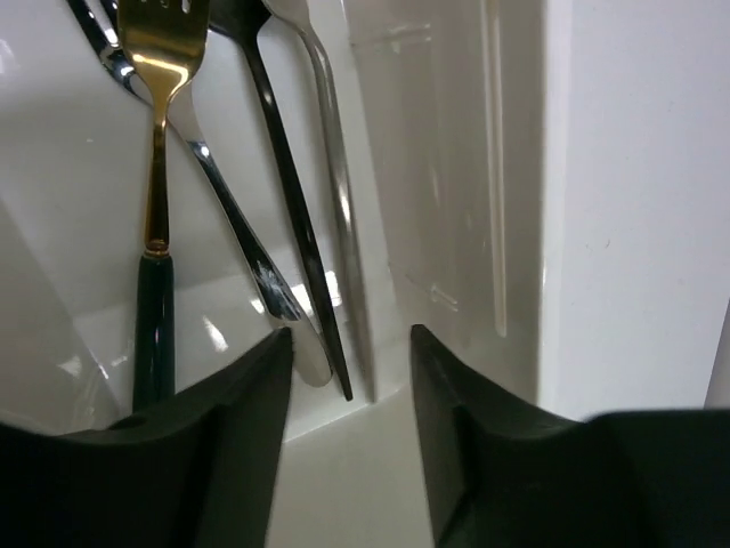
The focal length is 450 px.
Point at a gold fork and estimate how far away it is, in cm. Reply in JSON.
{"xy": [163, 33], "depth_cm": 12.9}
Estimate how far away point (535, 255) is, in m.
0.112
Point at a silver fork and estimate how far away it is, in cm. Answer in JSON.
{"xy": [285, 311], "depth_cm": 18.3}
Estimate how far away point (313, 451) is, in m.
0.219
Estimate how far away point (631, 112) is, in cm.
23.1
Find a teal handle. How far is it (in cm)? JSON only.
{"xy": [155, 297], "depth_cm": 15.3}
